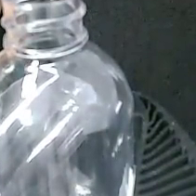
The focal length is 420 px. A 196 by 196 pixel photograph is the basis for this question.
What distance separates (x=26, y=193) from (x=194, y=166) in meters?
0.045

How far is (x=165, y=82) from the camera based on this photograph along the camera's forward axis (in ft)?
0.664

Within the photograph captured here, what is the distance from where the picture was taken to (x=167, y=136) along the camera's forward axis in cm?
11.1

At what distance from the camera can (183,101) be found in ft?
0.653

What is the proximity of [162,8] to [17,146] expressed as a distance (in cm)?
12.9

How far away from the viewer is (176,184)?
9.8cm

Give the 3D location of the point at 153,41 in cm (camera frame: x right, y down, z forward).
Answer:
(2.8, -2.8, 20.9)

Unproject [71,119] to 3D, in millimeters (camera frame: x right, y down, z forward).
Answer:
(-7, 6, 111)

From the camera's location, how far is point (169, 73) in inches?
8.01

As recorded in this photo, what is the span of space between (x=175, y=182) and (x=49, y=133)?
3.4 centimetres

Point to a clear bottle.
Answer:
[50, 128]

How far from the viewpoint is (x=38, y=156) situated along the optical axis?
11.2 cm

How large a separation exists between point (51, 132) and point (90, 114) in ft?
0.037

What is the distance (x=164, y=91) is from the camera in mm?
201

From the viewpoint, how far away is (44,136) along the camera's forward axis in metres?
0.111
